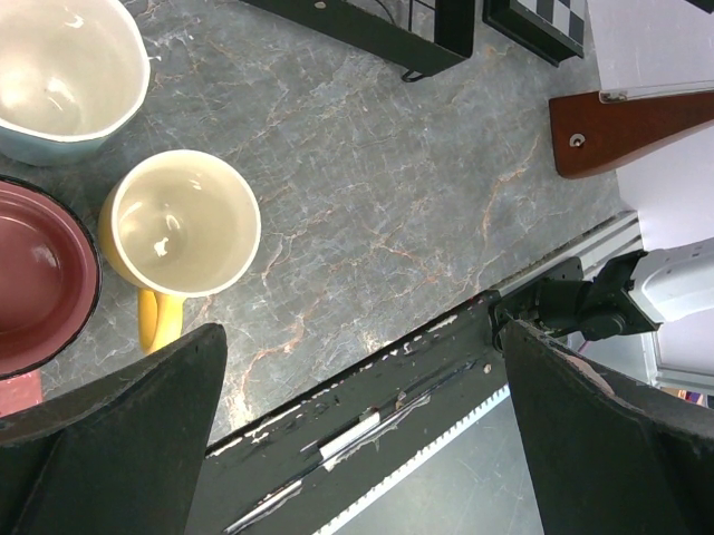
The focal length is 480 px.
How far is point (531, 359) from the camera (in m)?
0.12
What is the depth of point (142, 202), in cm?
33.3
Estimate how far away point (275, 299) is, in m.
0.40
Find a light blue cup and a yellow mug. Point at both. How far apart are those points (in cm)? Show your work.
Light blue cup: at (37, 60), depth ≈ 28.8 cm
Yellow mug: at (179, 220), depth ≈ 34.7 cm
Difference across the image ≈ 11.0 cm
Depth difference = 34.7 − 28.8 = 5.9 cm
Straight-line distance = √(difference across the image² + depth difference²) = √(11.0² + 5.9²) = 12.5 cm
